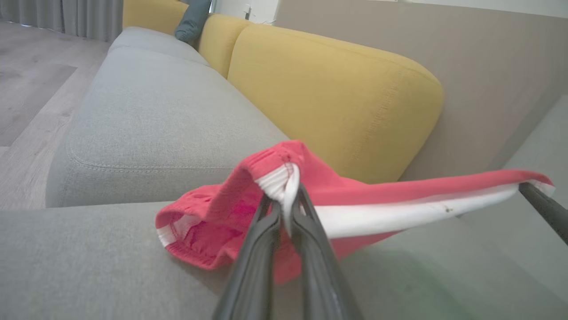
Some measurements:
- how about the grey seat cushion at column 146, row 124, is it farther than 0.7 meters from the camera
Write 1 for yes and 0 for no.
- 0
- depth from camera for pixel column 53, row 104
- 1.03 meters
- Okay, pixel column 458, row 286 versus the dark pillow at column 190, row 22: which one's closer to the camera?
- pixel column 458, row 286
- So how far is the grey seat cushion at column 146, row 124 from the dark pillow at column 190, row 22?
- 1.90 meters
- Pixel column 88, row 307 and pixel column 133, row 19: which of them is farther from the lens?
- pixel column 133, row 19
